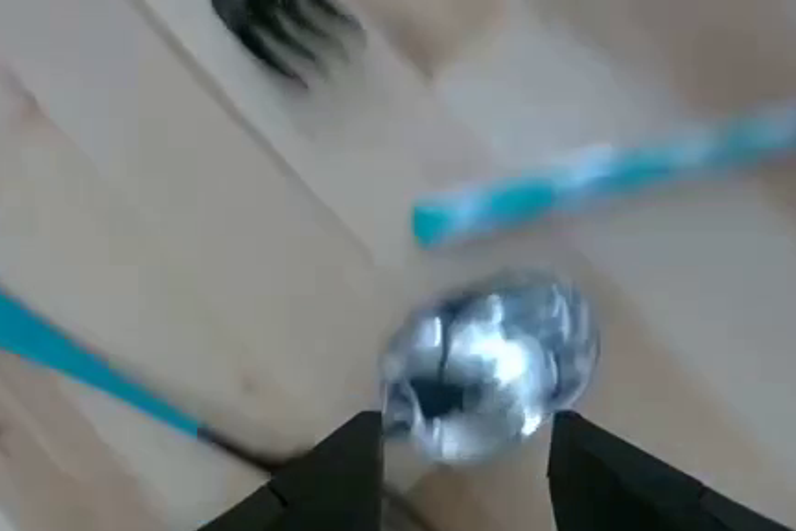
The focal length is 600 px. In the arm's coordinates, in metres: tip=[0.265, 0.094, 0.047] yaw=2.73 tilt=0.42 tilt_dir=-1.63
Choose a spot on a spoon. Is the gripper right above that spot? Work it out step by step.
Spoon: at (487, 360)
Where the gripper would land: (480, 414)
Error right in the picture ≈ 0.002 m
Error up in the picture ≈ 0.013 m
Picture right, in the arm's axes = (cos(yaw), sin(yaw)) = (cos(2.73), sin(2.73)) = (-0.916, 0.400)
Picture up, in the arm's axes = (-sin(yaw), cos(yaw)) = (-0.400, -0.916)
Move = error right × picture right + error up × picture up = 0.002 × (-0.916, 0.400) + 0.013 × (-0.400, -0.916) = (-0.007, -0.011) m
Goal = tip + move = (0.265, 0.094) + (-0.007, -0.011) = (0.258, 0.083) m
Length of the move = √((-0.007)² + (-0.011)²) = 0.013 m
Lined up (within 0.02 m)? 0.013 < 0.02, so yes
